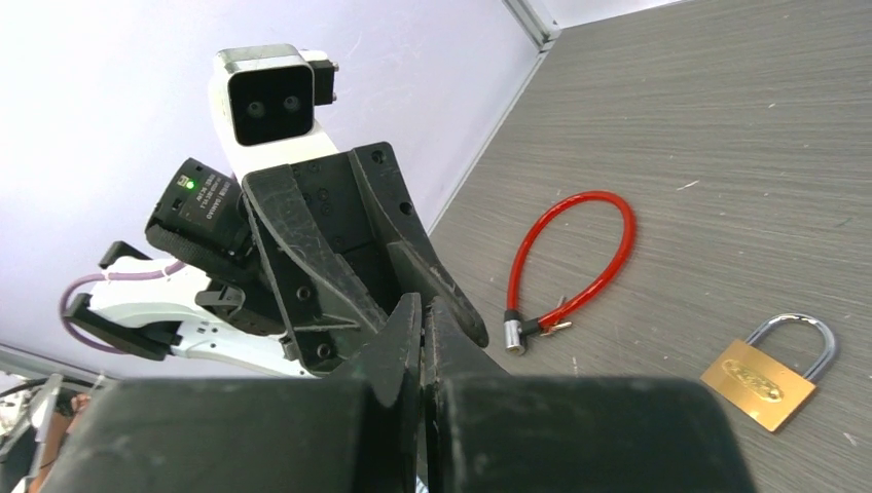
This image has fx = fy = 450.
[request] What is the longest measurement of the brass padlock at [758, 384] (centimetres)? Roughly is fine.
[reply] About 10 cm, I think.
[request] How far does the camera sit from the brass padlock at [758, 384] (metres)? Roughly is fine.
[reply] 0.37 m from the camera.
